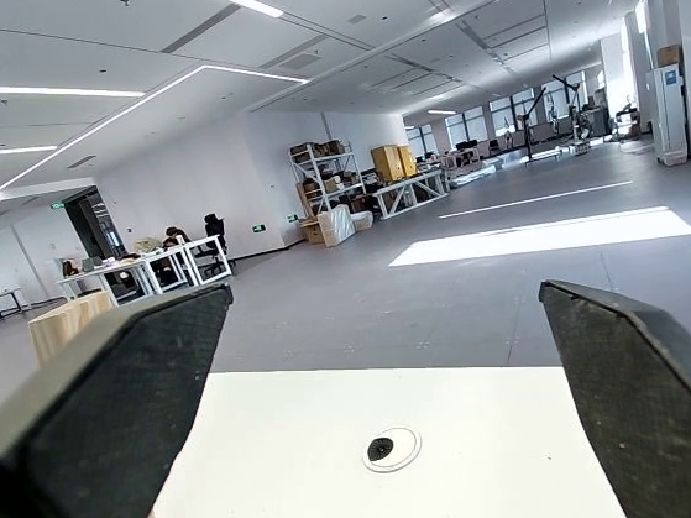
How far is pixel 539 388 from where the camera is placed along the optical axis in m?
0.356

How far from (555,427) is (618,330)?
303 millimetres

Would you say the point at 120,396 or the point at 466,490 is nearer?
the point at 120,396

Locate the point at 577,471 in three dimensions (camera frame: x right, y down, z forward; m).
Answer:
(0.171, 0.157, 0.259)

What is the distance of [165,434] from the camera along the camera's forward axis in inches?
2.92

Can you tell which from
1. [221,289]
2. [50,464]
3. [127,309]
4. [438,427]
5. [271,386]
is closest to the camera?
[50,464]

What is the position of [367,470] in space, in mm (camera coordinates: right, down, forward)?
(20, 190, 332)

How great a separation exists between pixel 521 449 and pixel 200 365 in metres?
0.306

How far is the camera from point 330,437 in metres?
0.394

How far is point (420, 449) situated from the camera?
13.10 inches

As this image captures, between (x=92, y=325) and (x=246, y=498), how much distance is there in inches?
13.94

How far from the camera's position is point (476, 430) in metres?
0.331

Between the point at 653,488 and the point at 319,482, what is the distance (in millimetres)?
335

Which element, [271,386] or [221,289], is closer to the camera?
[221,289]

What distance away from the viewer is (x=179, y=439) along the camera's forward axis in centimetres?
7.9

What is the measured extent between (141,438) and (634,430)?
8.6 cm

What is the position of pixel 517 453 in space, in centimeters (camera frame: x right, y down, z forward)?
(14.1, 16.0, 29.4)

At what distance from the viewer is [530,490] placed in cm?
25.8

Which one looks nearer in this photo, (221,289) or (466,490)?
(221,289)

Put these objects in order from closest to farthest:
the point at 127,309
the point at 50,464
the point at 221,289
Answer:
the point at 50,464
the point at 127,309
the point at 221,289

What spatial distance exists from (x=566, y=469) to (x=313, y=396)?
30.1 centimetres

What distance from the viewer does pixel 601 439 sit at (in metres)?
0.071

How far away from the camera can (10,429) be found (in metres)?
0.050
